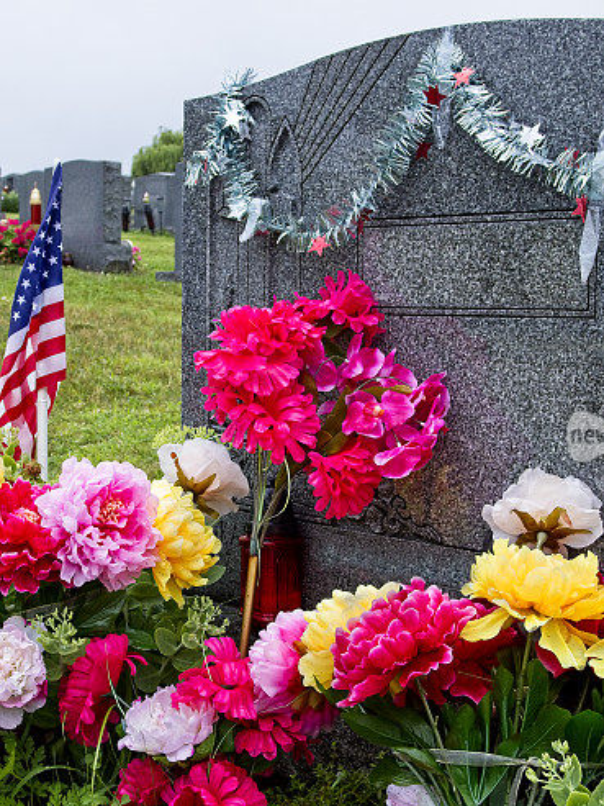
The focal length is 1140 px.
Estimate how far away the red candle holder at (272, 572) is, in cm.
307.0
